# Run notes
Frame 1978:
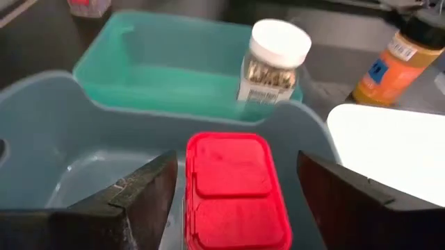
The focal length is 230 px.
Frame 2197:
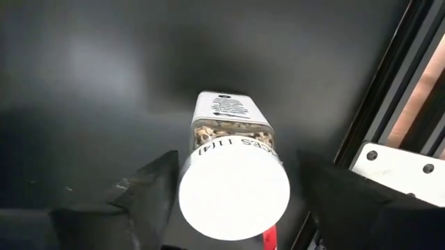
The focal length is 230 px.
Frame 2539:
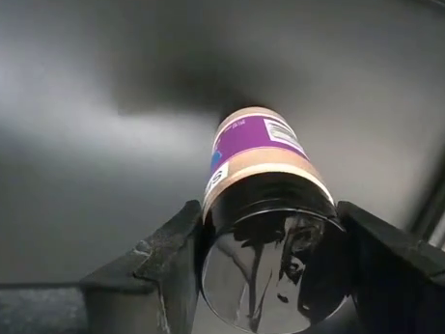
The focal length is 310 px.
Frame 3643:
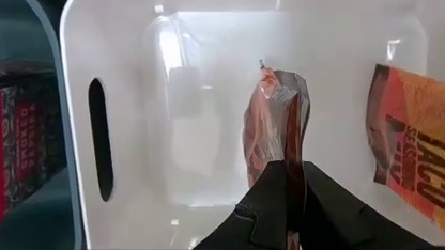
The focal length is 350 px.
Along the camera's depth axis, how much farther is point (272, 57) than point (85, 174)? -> 6.3 centimetres
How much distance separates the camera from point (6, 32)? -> 21.4 centimetres
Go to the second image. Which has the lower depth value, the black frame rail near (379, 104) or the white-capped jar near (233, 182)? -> the white-capped jar
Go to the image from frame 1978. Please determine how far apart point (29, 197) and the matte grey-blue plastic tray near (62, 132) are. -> 4.9 centimetres
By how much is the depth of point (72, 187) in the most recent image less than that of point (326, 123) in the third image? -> 4.8 centimetres
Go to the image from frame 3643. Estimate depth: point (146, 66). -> 21.5 centimetres
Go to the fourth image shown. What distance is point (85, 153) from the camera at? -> 15.0 centimetres
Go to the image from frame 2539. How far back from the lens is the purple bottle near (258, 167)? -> 10.0 centimetres
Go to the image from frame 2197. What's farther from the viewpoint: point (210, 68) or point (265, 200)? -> point (210, 68)
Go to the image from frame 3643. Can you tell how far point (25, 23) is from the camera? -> 21.1 centimetres
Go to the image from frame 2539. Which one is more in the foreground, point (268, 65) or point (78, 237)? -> point (268, 65)
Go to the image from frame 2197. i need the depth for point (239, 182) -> 9.2 centimetres
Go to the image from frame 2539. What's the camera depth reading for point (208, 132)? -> 19.7 centimetres
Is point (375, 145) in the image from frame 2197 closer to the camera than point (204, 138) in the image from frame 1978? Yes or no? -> no
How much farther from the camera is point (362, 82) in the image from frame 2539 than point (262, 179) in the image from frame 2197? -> 9.9 centimetres
